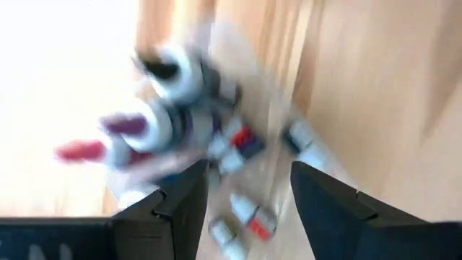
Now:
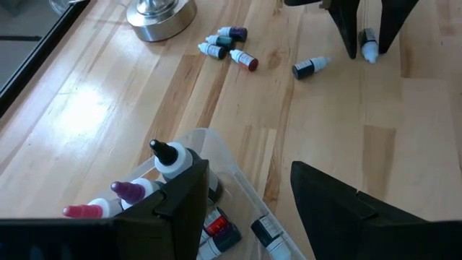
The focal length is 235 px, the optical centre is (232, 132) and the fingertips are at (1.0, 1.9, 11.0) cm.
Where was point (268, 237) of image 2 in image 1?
[299, 148]
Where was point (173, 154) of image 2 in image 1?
[173, 71]
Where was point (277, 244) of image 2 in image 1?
[310, 153]
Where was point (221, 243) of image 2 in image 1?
[246, 150]
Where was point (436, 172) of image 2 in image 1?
out of view
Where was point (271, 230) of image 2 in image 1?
[304, 137]
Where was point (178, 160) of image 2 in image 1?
[182, 79]
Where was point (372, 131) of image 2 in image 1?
out of view
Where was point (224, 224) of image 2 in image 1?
[247, 134]
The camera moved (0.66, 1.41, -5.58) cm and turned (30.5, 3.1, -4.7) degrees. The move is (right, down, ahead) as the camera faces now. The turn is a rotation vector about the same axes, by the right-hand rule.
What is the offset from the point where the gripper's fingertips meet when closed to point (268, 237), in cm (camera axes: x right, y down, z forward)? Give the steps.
In image 1: (299, 148)
Lens distortion: small
With the camera's turn undone = (299, 148) rotated by (-30.5, -3.1, 4.7) degrees = (290, 298)
Disparity in y = 298 - 237 = 61 px
Pixels from centre = 298 - 132 = 166 px
Depth = (focal length × move down - pixels from centre × move ahead) / disparity = (235 × 1.41 - 166 × (-5.58)) / 61 = (331.35 - (-926.28)) / 61 = 1257.63 / 61 = 20.6 cm
Right of the camera = (x - centre x) × depth / focal length = (268 - 232) × 20.6 / 235 = 3.2 cm
Down from the camera = (y - centre y) × depth / focal length = (237 - 132) × 20.6 / 235 = 9.2 cm
Offset = (right, down, depth) - fingertips = (3.2, 9.2, 20.6) - (1.0, 1.9, 11.0) = (2.2, 7.3, 9.6) cm
Between the fingers? no
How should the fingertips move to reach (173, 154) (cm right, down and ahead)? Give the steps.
In image 1: (173, 71)
Lens distortion: small
With the camera's turn undone = (173, 71) rotated by (-30.5, -3.1, 4.7) degrees = (159, 194)
Disparity in y = 194 - 154 = 40 px
Pixels from centre = 194 - 132 = 62 px
Depth = (focal length × move down - pixels from centre × move ahead) / disparity = (235 × 1.41 - 62 × (-5.58)) / 40 = (331.35 - (-345.96)) / 40 = 677.31 / 40 = 16.9 cm
Right of the camera = (x - centre x) × depth / focal length = (173 - 232) × 16.9 / 235 = -4.2 cm
Down from the camera = (y - centre y) × depth / focal length = (154 - 132) × 16.9 / 235 = 1.6 cm
Offset = (right, down, depth) - fingertips = (-4.2, 1.6, 16.9) - (1.0, 1.9, 11.0) = (-5.2, -0.3, 5.9) cm
Between the fingers? no
